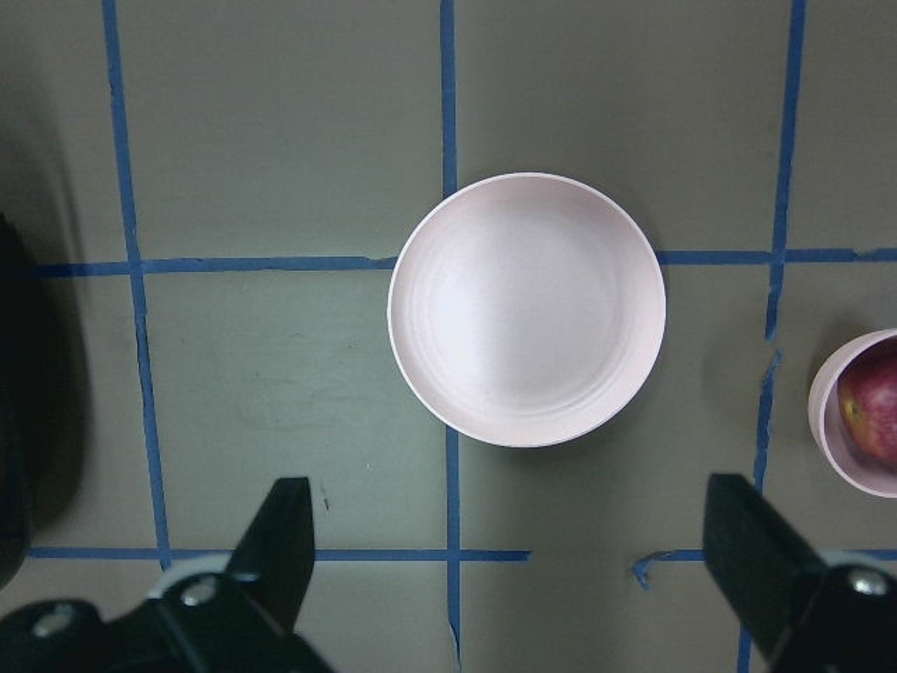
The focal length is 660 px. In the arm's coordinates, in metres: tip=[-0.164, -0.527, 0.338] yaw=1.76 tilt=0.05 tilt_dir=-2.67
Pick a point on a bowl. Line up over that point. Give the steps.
Bowl: at (527, 307)
Going straight down, the gripper lands at: (492, 315)
Error right in the image ≈ 0.026 m
Error up in the image ≈ 0.005 m
Image right, in the arm's axes = (cos(yaw), sin(yaw)) = (cos(1.76), sin(1.76)) = (-0.188, 0.982)
Image up, in the arm's axes = (-sin(yaw), cos(yaw)) = (-0.982, -0.188)
Move = error right × image right + error up × image up = 0.026 × (-0.188, 0.982) + 0.005 × (-0.982, -0.188) = (-0.010, 0.025) m
Goal = tip + move = (-0.164, -0.527) + (-0.010, 0.025) = (-0.174, -0.502) m
Distance to move = √((-0.010)² + 0.025²) = 0.027 m
Lined up to begin with (within 0.02 m)? 0.027 ≥ 0.02, so no
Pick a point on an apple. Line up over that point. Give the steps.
Apple: at (866, 384)
Going straight down, the gripper lands at: (492, 315)
Error right in the image ≈ 0.256 m
Error up in the image ≈ -0.045 m
Image right, in the arm's axes = (cos(yaw), sin(yaw)) = (cos(1.76), sin(1.76)) = (-0.188, 0.982)
Image up, in the arm's axes = (-sin(yaw), cos(yaw)) = (-0.982, -0.188)
Move = error right × image right + error up × image up = 0.256 × (-0.188, 0.982) + (-0.045) × (-0.982, -0.188) = (-0.004, 0.260) m
Goal = tip + move = (-0.164, -0.527) + (-0.004, 0.260) = (-0.168, -0.267) m
Distance to move = √((-0.004)² + 0.260²) = 0.260 m
Lined up to begin with (within 0.02 m)? 0.260 ≥ 0.02, so no
